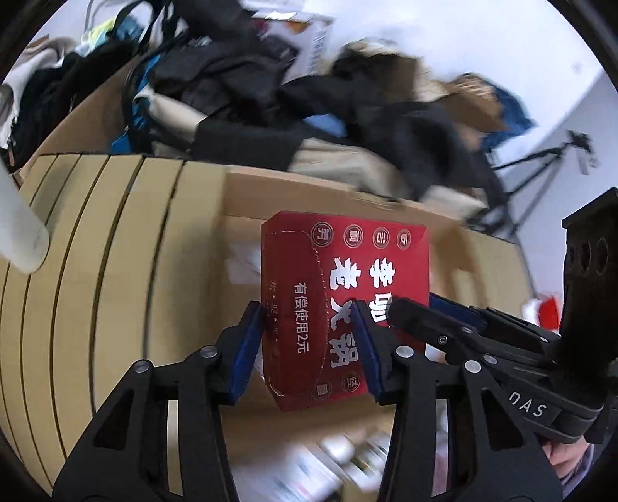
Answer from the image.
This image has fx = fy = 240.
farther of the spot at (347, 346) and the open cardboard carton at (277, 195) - The open cardboard carton at (277, 195).
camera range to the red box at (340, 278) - 0.115 meters.
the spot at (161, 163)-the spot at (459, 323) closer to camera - The spot at (459, 323).
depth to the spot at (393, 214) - 0.260 meters.
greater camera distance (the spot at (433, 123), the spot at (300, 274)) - The spot at (433, 123).
